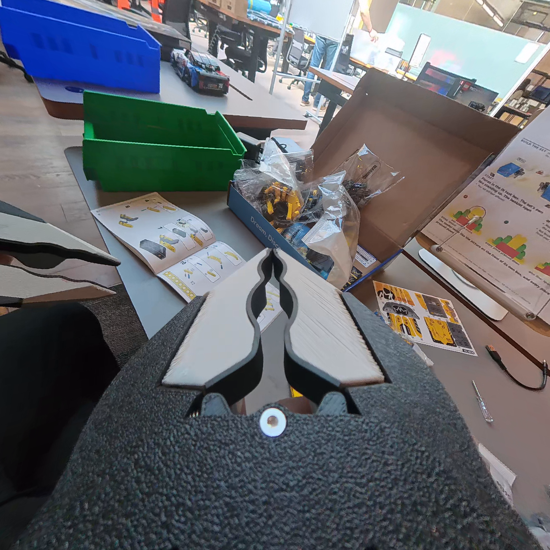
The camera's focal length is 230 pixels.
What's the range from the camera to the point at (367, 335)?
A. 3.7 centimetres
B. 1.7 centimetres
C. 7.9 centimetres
C
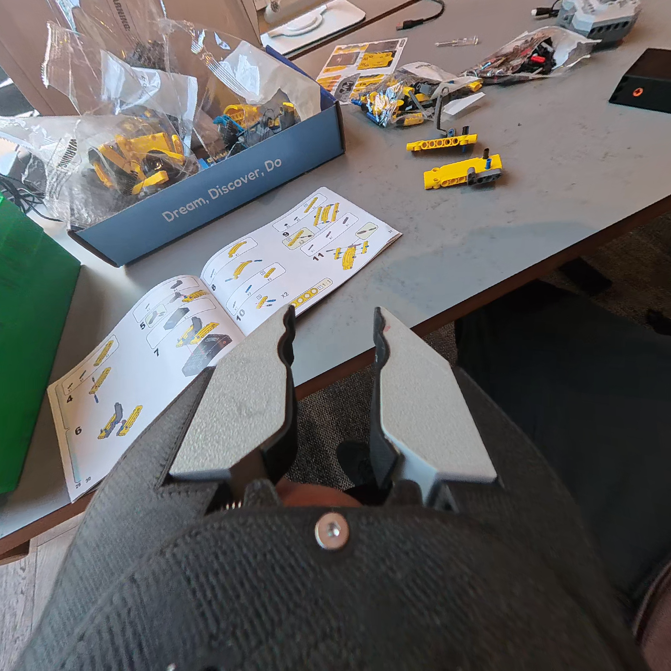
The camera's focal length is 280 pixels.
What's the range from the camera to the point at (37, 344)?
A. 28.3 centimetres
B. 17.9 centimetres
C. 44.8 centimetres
A
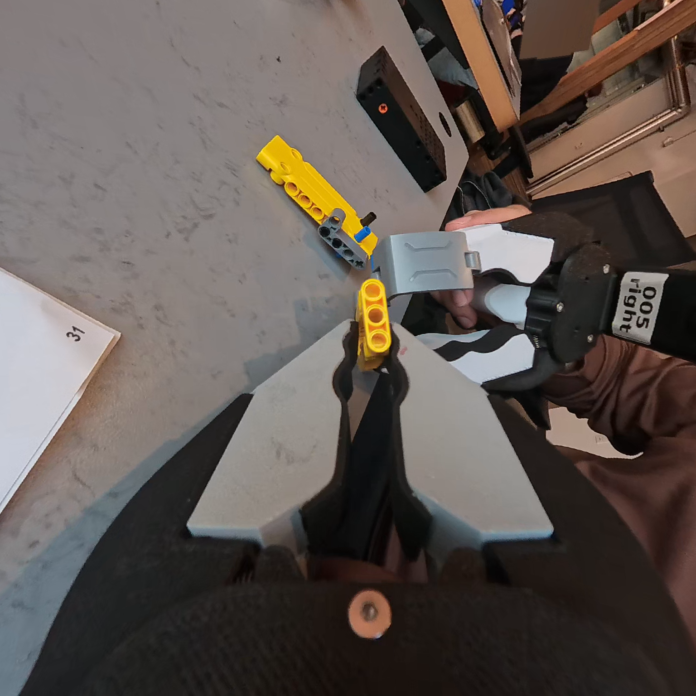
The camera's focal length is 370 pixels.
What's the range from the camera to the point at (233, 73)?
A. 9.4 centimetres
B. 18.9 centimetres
B
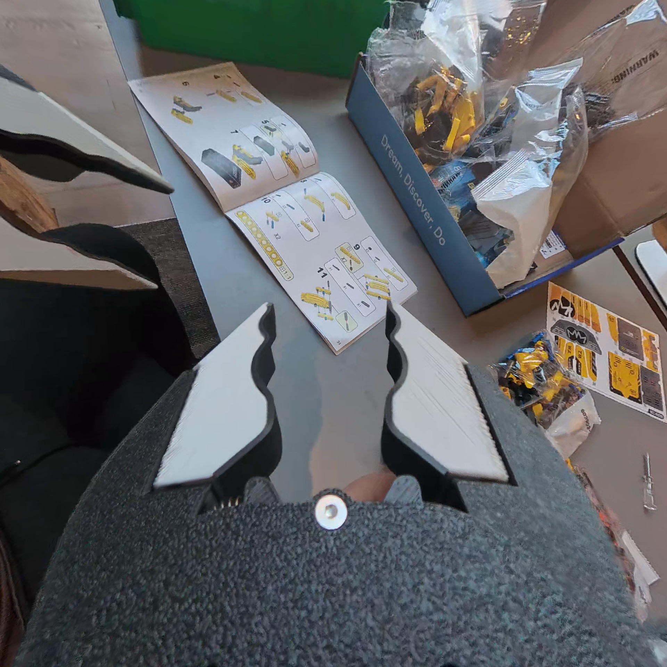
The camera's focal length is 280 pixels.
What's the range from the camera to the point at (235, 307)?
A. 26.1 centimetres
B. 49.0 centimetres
A
